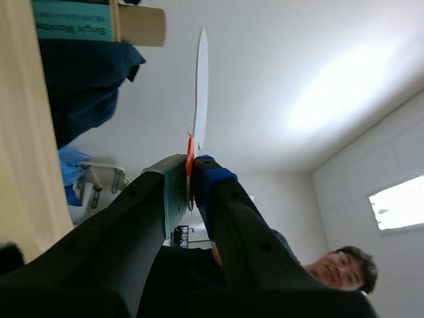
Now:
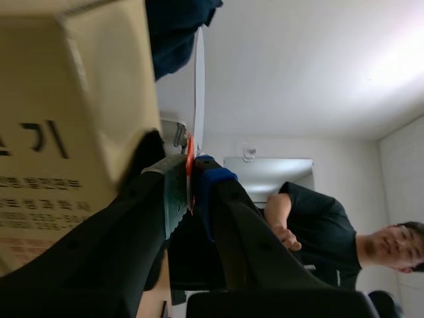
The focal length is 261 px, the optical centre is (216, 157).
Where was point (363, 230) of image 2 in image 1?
[306, 260]
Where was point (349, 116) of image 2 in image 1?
[282, 153]
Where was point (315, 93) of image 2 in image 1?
[249, 134]
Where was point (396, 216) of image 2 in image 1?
[333, 242]
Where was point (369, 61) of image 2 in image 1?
[292, 105]
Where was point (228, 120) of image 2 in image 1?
hidden
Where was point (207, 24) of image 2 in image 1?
[131, 79]
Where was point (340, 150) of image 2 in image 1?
[278, 184]
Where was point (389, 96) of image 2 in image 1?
[313, 134]
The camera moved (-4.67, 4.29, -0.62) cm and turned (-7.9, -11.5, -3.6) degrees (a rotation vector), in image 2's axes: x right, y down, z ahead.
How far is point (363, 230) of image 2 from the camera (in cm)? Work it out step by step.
In image 1: (306, 260)
Lens distortion: small
With the camera's turn undone = (306, 260) rotated by (7.9, 11.5, 3.6) degrees = (358, 235)
Disparity in x = 358 - 363 = -5 px, too small to triangulate
Depth: about 233.0 cm
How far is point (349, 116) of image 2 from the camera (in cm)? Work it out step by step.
In image 1: (282, 153)
Lens distortion: small
With the camera's turn undone = (282, 153) rotated by (7.9, 11.5, 3.6) degrees = (344, 121)
Disparity in x = 344 - 349 = -5 px, too small to triangulate
Depth: about 200.8 cm
